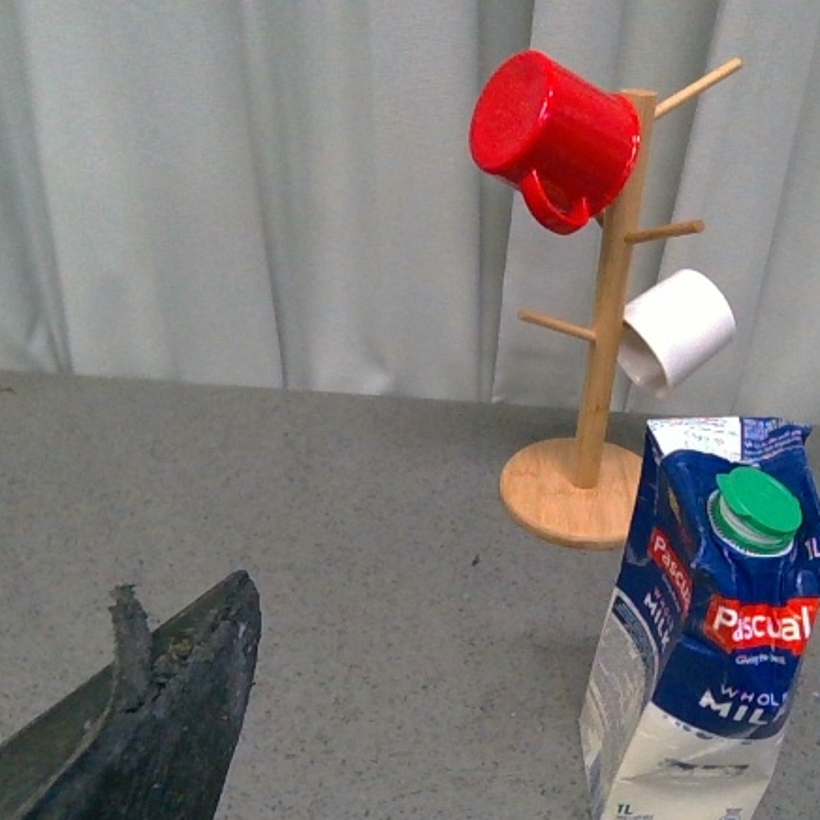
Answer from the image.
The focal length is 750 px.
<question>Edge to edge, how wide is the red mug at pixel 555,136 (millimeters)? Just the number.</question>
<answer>92</answer>
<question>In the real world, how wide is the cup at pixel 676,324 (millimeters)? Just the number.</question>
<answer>62</answer>
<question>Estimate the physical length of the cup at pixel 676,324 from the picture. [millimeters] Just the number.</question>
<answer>87</answer>
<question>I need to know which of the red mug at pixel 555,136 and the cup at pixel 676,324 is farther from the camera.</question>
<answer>cup</answer>
